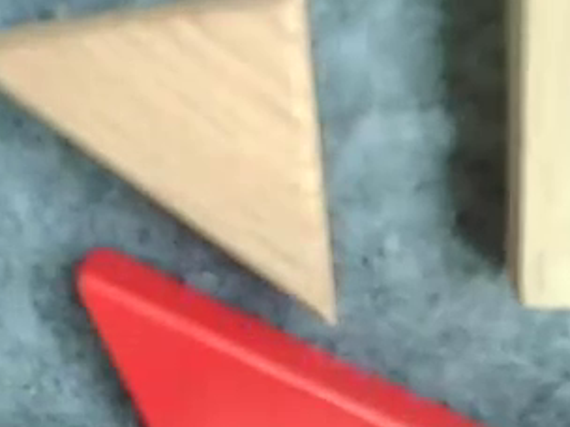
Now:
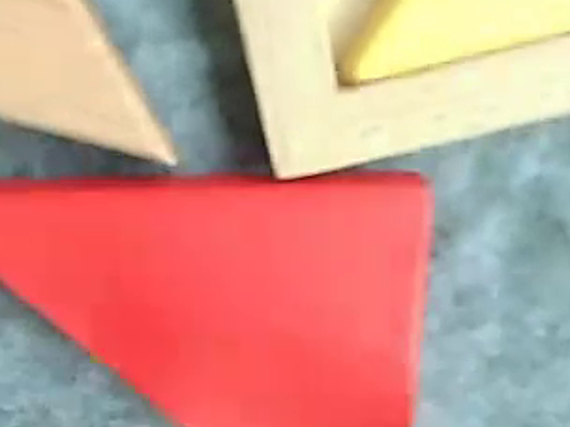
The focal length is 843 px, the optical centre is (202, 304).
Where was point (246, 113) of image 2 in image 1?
[483, 207]
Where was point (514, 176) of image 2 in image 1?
out of view
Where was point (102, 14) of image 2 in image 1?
[326, 65]
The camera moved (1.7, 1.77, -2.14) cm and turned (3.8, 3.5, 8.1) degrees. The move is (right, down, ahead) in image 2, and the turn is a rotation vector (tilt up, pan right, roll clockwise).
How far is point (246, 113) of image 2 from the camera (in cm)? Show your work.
In image 1: (483, 207)
Lens distortion: small
With the camera's turn undone = (483, 207) rotated by (-3.8, -3.5, -8.1) degrees = (413, 230)
Shift in x = 413 − 246 = 167 px
Pixels from centre = 413 − 202 = 211 px
Depth = (focal length × move right − pixels from centre × move ahead) / shift = (843 × 1.7 − 211 × (-2.14)) / 167 = (1433.1 − (-451.54)) / 167 = 1884.64 / 167 = 11.3 cm
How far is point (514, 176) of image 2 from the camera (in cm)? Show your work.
In image 1: out of view, so can't triangulate
Depth ≈ 11.6 cm
